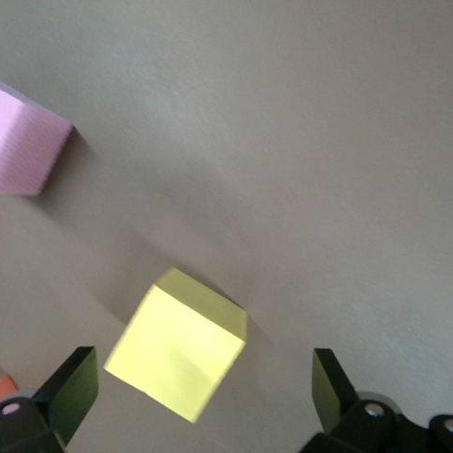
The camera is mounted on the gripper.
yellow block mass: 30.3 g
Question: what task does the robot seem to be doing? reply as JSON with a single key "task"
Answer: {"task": "picking up or moving coloured blocks"}

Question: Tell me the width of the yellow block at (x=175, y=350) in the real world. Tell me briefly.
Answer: Something like 6.4 centimetres.

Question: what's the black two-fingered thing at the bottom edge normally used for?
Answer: It's a gripper, used for grasping and holding objects.

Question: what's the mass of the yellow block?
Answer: 30.3 g

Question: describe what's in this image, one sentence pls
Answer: A yellow block and a partly visible pink block sit on a plain grey surface, with black gripper fingers at the bottom corners and a bit of something orange-red at the lower left edge.

